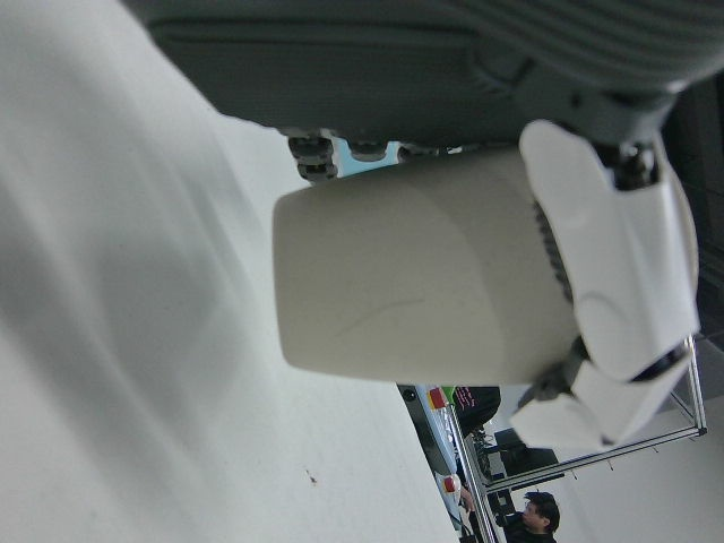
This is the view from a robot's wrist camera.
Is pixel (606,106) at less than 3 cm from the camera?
no
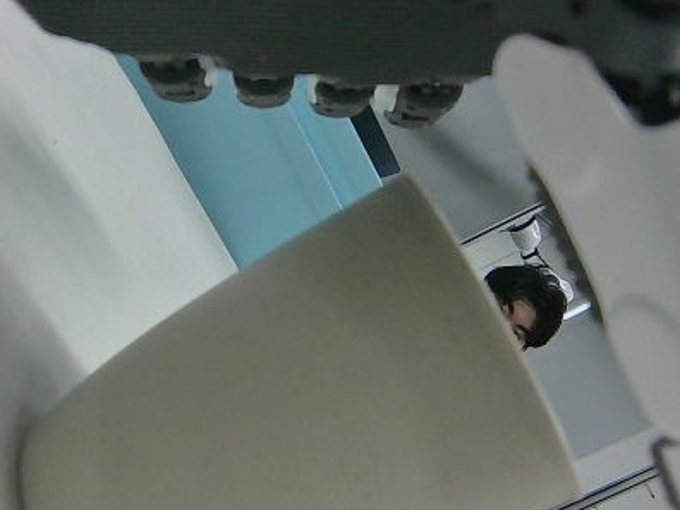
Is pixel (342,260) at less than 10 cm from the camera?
no
